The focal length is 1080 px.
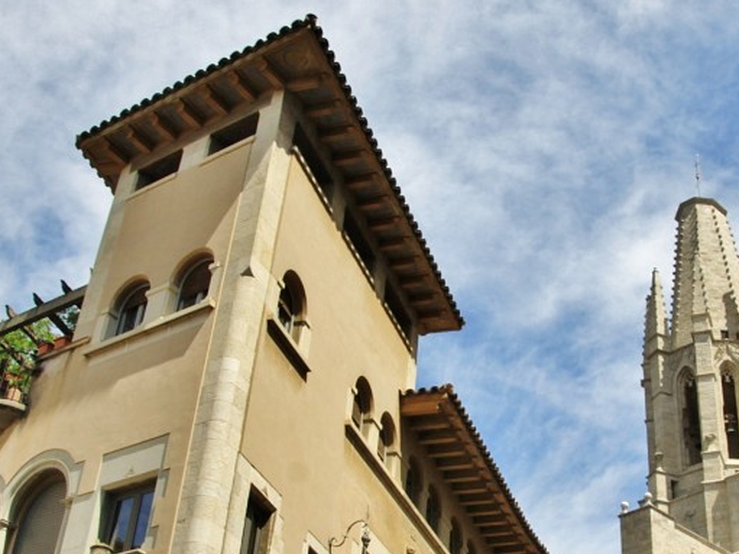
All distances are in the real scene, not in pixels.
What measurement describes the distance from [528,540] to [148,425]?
10948 millimetres

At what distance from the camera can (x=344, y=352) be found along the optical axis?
17290 millimetres

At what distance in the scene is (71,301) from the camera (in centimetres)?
1756

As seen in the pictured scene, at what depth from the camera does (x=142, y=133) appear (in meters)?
18.2

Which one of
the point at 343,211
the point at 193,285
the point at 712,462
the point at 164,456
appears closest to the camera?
the point at 164,456

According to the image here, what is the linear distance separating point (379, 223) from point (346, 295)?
6.76 ft

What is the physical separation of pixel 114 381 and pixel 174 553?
337cm

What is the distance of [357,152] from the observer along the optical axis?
18.1 m

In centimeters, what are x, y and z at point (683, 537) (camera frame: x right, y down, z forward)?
(1358, 1129, 4538)

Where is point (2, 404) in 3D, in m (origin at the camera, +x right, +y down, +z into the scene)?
(-5.00, 1.77, 15.49)

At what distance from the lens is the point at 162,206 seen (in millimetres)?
17029

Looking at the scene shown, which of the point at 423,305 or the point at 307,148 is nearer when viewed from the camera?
the point at 307,148

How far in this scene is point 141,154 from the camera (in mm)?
18395

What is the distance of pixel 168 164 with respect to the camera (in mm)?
18058

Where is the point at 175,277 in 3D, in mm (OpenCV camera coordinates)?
(-2691, 15, 15674)

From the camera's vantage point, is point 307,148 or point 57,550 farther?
point 307,148

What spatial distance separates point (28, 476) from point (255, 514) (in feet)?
10.4

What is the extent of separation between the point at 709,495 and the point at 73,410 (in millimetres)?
50623

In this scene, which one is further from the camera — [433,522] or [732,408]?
[732,408]

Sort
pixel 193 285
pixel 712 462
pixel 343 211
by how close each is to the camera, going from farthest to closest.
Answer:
pixel 712 462 > pixel 343 211 > pixel 193 285

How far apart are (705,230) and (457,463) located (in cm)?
6181

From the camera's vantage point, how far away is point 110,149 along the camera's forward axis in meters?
18.6

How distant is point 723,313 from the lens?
69442 millimetres
